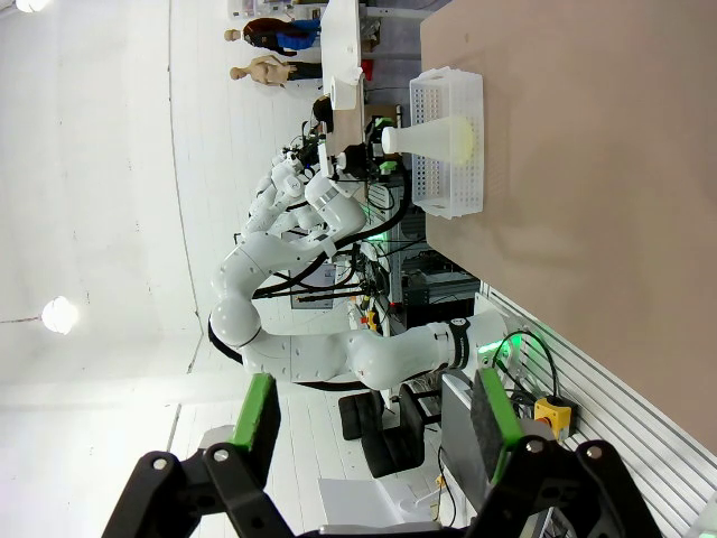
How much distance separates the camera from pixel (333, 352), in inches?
34.5
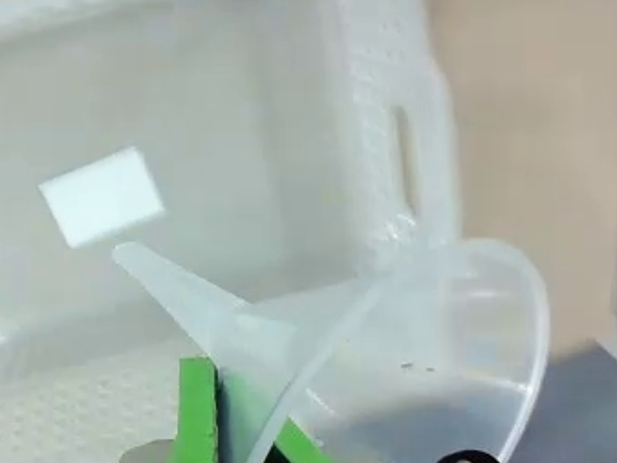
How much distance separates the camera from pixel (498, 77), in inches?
13.6
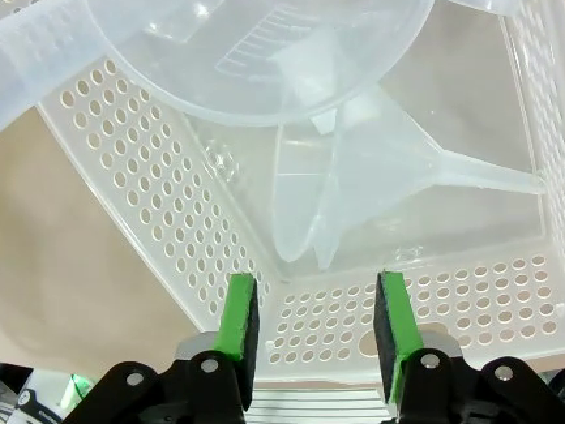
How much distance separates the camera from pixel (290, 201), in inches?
11.5
